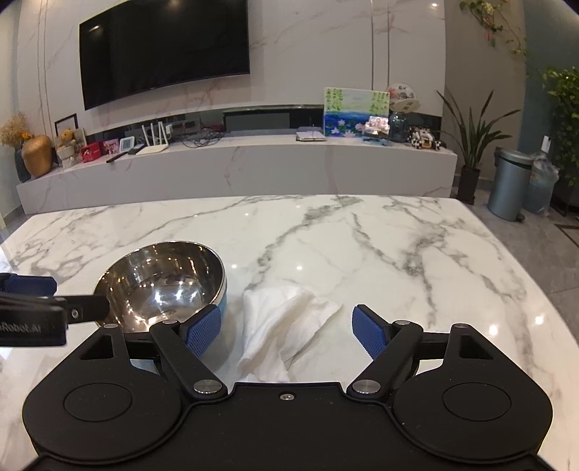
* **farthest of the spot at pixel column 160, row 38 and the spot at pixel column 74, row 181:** The spot at pixel column 74, row 181
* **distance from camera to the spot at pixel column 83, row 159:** 1.5 meters
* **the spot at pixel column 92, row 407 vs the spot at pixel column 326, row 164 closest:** The spot at pixel column 92, row 407
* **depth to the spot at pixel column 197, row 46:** 1.1 meters
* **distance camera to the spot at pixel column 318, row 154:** 1.3 meters
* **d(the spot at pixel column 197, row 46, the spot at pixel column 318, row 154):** 0.9 meters
